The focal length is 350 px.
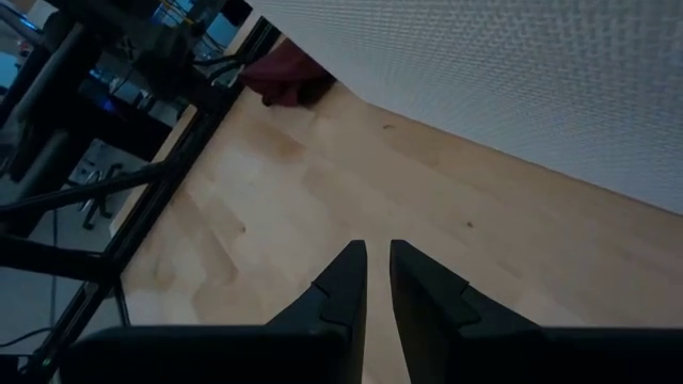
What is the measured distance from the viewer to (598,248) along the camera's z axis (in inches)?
8.62

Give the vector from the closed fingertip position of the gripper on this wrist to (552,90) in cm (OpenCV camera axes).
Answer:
(8.4, -6.5, 4.5)

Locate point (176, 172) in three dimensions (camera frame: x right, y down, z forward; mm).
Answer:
(-302, -40, 627)

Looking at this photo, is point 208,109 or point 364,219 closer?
point 364,219

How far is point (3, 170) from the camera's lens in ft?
2.91

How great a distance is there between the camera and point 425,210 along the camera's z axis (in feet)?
1.00

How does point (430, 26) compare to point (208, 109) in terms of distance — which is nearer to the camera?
point (430, 26)

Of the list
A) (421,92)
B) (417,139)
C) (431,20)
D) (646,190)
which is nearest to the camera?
(431,20)

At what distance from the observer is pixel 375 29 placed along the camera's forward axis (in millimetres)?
201

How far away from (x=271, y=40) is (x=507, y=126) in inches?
21.33

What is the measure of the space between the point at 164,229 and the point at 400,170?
46.0cm

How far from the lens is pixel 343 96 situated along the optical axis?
1.463 feet

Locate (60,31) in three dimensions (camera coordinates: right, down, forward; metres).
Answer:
(-0.671, -0.388, 0.815)

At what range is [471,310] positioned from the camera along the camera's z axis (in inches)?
2.43

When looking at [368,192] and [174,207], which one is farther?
[174,207]

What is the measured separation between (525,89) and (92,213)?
4.08 meters

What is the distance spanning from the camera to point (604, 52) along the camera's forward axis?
117 mm

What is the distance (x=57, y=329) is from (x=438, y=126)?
0.80 m

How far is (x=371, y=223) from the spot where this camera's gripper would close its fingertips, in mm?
228

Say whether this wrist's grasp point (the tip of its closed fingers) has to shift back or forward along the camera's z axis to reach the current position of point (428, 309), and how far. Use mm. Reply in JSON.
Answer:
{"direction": "back", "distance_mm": 39}

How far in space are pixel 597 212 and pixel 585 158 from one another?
0.162ft

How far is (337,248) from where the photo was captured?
1.149ft

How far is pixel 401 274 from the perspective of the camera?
3.47 inches

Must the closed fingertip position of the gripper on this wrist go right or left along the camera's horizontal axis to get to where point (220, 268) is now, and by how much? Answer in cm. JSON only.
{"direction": "left", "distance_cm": 17.3}

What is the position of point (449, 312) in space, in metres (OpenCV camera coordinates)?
(0.019, 0.021, 0.062)

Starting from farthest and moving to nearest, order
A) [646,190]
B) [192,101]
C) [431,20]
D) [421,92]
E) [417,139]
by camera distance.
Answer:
[192,101]
[417,139]
[421,92]
[646,190]
[431,20]

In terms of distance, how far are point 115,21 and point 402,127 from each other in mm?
445
